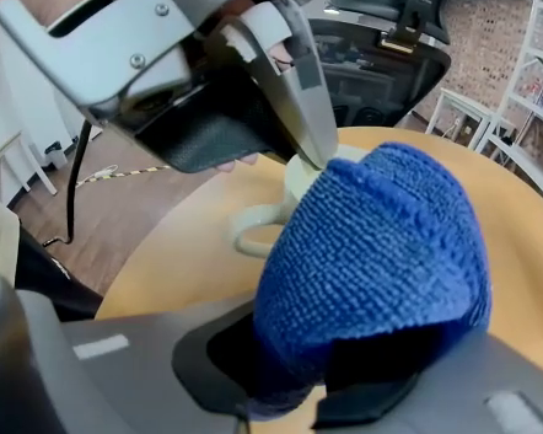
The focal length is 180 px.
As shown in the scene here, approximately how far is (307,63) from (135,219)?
59.99 inches

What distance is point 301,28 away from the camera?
6.4cm

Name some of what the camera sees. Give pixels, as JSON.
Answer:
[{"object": "blue cloth", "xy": [380, 244]}]

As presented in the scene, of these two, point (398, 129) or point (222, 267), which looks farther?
point (398, 129)

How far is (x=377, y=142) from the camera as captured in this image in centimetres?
31.5

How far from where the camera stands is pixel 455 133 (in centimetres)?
158.6

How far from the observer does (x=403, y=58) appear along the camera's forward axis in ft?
0.989

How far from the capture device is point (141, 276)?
162mm

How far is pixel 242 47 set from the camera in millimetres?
63

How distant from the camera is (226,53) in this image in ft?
0.223

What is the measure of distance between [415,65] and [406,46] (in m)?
0.107

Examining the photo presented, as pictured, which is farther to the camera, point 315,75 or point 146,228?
point 146,228

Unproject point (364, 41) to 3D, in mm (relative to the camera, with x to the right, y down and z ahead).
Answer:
(203, -410, 287)

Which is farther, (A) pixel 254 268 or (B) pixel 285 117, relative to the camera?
(A) pixel 254 268

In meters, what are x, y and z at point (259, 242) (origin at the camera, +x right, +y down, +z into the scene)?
(-0.012, 0.025, 0.184)

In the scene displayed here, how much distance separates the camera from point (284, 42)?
68 mm

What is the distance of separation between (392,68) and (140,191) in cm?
176.9
